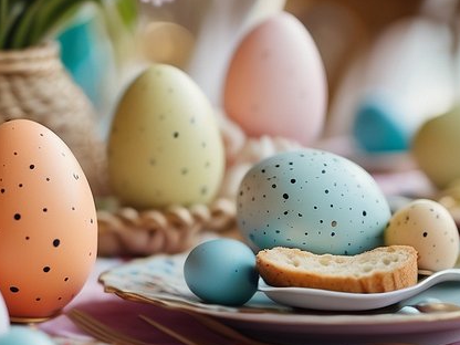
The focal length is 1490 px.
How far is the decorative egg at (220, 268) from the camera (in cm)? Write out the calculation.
Edge pixels: (183, 272), (257, 272)
Real span ≈ 4.5 cm
Span in pixels = 257 − 183 = 74 px
Depth = focal length × real span ÷ span in pixels = 1490 × 4.5 ÷ 74 = 90.6 cm
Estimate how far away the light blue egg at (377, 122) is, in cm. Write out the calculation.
Edge pixels: (351, 132), (411, 132)
Real span ≈ 6.8 cm
Span in pixels = 411 − 351 = 60 px
Depth = focal length × real span ÷ span in pixels = 1490 × 6.8 ÷ 60 = 168.9 cm
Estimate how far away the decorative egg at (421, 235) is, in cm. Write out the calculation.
Edge pixels: (384, 235), (459, 236)
Real span ≈ 4.8 cm
Span in pixels = √((459 − 384)² + (236 − 235)²) = 75 px
Depth = focal length × real span ÷ span in pixels = 1490 × 4.8 ÷ 75 = 95.4 cm
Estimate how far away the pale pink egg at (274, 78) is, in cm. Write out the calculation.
Edge pixels: (281, 11), (281, 139)
Real span ≈ 10.9 cm
Span in pixels = 139 − 11 = 128 px
Depth = focal length × real span ÷ span in pixels = 1490 × 10.9 ÷ 128 = 126.9 cm
